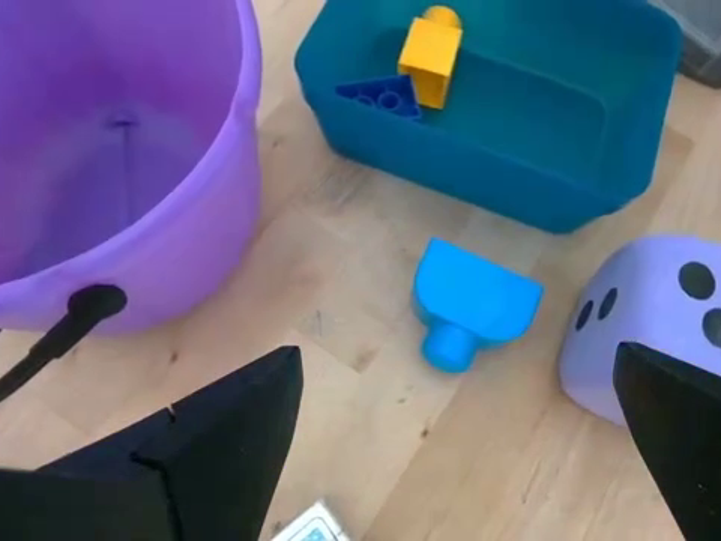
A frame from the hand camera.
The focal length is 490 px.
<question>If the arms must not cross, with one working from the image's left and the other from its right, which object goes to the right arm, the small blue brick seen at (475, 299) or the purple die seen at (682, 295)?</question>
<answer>the purple die</answer>
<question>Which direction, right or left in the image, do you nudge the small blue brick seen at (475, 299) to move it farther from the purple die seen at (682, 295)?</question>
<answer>left</answer>
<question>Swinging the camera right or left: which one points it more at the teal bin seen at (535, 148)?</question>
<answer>right</answer>
